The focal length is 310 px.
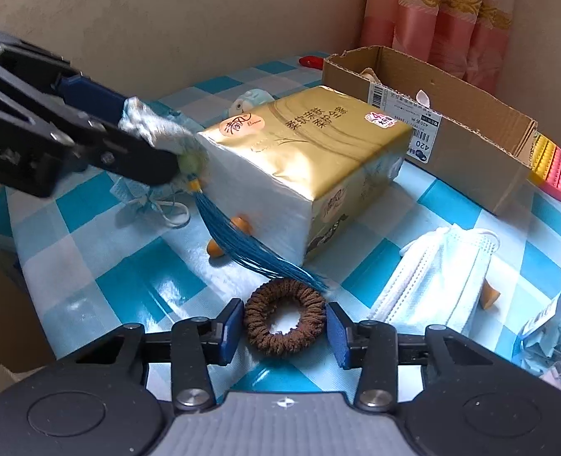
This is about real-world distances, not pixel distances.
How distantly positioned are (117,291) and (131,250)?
33mm

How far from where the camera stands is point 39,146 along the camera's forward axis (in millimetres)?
65

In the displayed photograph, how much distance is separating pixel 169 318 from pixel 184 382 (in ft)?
0.38

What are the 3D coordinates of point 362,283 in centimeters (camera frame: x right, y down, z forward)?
(5.2, 3.5, 18.9)

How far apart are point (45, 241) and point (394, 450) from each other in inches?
10.27

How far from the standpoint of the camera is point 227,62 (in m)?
0.42

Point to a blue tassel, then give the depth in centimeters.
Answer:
(250, 246), 18.1 centimeters

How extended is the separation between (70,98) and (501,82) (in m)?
1.18

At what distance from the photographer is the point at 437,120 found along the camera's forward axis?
0.24m

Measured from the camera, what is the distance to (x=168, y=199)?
0.23 m

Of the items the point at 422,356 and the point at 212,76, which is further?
the point at 212,76

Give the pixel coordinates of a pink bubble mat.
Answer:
[558,175]

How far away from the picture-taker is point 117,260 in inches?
7.47

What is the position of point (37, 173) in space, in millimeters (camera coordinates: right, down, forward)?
(-70, -16, 68)

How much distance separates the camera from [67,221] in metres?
0.21

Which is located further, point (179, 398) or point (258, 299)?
point (258, 299)

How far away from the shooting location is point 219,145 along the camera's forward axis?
0.591ft

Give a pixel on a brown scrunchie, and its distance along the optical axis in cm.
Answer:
[283,320], 15.8 cm

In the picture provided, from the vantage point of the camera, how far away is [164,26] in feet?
1.01

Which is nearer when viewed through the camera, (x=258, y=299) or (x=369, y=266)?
(x=258, y=299)
